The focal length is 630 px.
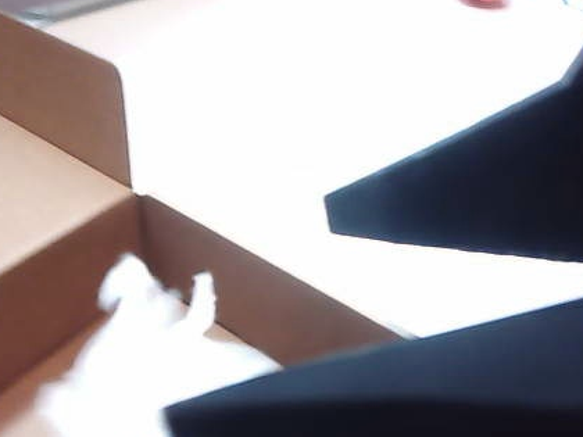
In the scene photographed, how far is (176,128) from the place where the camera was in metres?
0.446

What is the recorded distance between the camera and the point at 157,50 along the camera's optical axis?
533 millimetres

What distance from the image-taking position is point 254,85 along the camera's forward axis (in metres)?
0.499

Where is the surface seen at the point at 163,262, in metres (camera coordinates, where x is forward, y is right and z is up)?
(0.310, -0.064, -0.022)

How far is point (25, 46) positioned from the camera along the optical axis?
29.5cm

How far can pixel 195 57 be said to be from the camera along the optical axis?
1.728 ft

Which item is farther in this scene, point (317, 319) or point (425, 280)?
point (425, 280)

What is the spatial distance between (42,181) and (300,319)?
0.447 ft

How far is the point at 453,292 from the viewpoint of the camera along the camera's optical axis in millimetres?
346

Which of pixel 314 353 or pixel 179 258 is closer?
pixel 314 353

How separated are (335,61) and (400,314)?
0.282 metres

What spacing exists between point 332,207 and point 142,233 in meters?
0.180

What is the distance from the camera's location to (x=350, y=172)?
42.1 cm

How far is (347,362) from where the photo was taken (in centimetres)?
7.5

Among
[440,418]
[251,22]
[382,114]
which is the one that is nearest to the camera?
[440,418]

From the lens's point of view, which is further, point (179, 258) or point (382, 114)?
point (382, 114)

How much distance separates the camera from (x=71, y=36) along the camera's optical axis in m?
0.539

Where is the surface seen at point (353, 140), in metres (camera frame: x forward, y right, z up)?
(0.450, 0.044, 0.056)

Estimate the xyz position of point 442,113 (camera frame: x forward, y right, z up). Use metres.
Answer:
(0.489, 0.117, 0.082)

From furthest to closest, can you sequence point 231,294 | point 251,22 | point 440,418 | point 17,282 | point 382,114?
point 251,22, point 382,114, point 231,294, point 17,282, point 440,418

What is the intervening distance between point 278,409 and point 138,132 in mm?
388

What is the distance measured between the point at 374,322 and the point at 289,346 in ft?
0.179

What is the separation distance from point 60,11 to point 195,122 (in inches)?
8.06
